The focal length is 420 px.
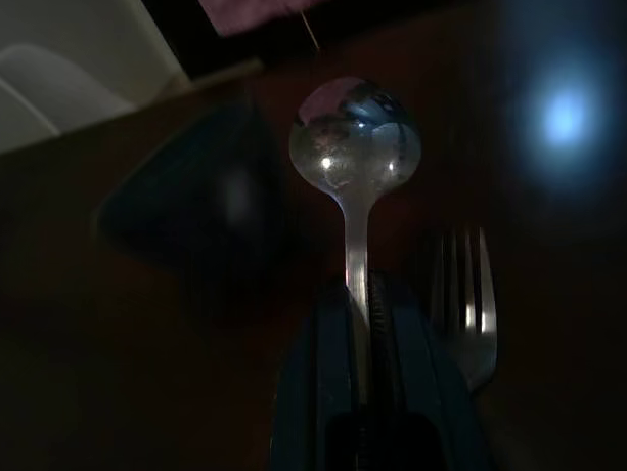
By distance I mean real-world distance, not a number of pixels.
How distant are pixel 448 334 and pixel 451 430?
60mm

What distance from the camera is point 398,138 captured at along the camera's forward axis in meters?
0.114

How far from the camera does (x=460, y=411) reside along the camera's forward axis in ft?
0.218

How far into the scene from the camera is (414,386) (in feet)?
0.226

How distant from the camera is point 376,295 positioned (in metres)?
0.090

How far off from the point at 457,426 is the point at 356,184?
0.214ft

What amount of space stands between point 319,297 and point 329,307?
1.2cm

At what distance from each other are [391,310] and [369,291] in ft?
0.034

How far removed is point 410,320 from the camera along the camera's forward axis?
3.17 inches

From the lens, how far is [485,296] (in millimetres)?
137

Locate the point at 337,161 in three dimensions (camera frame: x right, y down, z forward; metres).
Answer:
(0.006, -0.020, 0.112)

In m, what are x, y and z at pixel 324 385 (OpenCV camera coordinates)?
(0.002, 0.025, 0.069)

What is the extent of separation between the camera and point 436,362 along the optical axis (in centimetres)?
7.3

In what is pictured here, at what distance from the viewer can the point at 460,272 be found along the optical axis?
141 mm

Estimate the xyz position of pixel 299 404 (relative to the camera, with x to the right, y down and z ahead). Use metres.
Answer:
(-0.002, 0.027, 0.068)

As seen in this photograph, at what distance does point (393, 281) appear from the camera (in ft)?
0.306
